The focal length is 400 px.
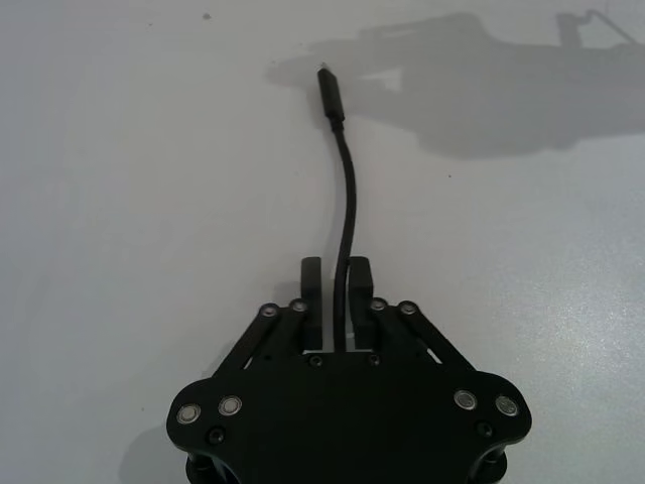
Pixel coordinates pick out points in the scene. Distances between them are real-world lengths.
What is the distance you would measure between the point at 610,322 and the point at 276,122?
205 mm

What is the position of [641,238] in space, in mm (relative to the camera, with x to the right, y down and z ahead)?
(158, -3, 194)

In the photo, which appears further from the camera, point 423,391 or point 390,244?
point 390,244

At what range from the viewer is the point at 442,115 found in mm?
236

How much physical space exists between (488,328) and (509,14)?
0.210 m

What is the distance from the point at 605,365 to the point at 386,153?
14.8 centimetres

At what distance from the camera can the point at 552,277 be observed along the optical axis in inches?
7.51

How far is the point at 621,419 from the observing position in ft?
0.539

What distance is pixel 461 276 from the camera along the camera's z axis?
0.195 m

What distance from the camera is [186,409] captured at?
0.105 metres

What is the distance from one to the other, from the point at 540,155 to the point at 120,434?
25.7 centimetres

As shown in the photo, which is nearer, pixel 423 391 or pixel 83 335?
pixel 423 391

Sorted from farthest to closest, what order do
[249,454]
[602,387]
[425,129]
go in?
[425,129]
[602,387]
[249,454]

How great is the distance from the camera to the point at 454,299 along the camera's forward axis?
189mm

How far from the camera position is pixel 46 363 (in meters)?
0.199

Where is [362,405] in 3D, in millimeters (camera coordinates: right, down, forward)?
(11, 43, 105)

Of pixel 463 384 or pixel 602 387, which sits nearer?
pixel 463 384

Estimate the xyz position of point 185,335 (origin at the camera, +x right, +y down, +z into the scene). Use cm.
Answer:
(-6.7, 4.5, 19.6)

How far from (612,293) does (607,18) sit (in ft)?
0.597

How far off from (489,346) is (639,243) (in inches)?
3.69

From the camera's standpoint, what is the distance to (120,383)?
191mm

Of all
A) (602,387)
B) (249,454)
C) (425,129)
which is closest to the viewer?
(249,454)

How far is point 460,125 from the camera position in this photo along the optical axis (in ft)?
0.759
